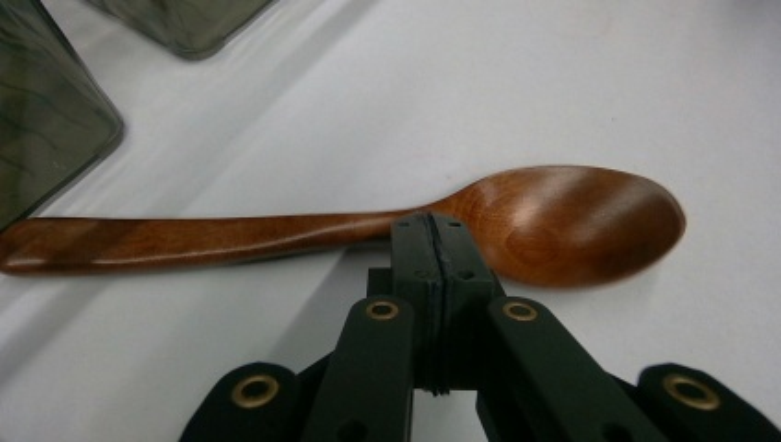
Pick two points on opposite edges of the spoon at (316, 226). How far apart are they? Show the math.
Physical span ~ 17.6 cm
Opposite edges: (11, 226), (684, 226)
Span in the image = 684 - 11 = 673 px
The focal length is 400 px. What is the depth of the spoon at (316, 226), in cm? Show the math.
Depth = focal length * physical span / span in the image = 400 * 17.6 / 673 = 10.5 cm
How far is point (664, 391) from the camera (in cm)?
5.3
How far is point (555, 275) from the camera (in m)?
0.100
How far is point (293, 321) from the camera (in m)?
0.112
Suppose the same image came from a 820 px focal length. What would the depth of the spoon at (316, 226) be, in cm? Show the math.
Depth = focal length * physical span / span in the image = 820 * 17.6 / 673 = 21.4 cm
